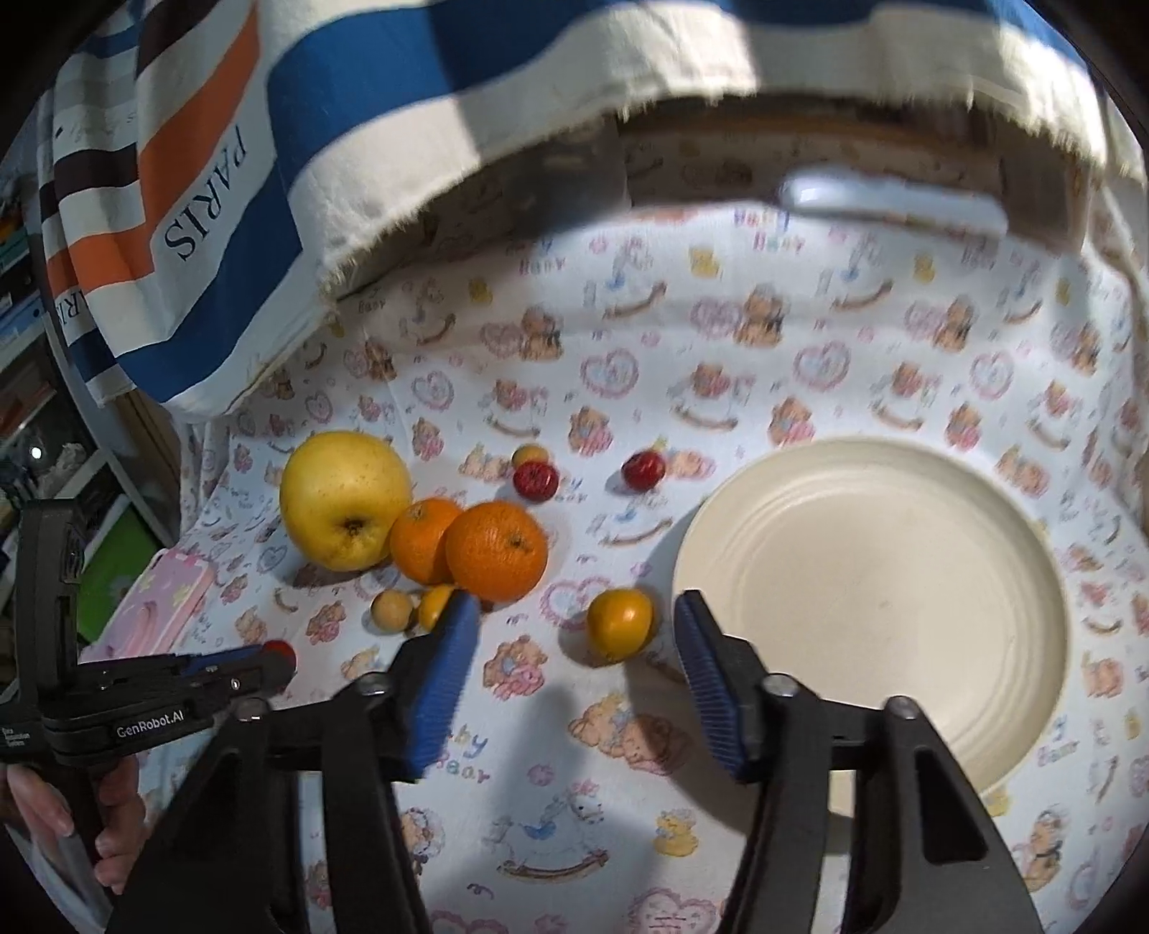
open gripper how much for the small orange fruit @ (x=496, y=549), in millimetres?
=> 48 millimetres
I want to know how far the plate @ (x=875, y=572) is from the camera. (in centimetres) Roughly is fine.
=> 17 centimetres
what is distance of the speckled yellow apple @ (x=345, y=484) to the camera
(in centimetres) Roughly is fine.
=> 21 centimetres
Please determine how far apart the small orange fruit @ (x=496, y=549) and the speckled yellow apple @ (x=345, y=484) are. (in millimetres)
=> 93 millimetres
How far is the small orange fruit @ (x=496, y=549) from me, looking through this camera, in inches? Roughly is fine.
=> 8 inches
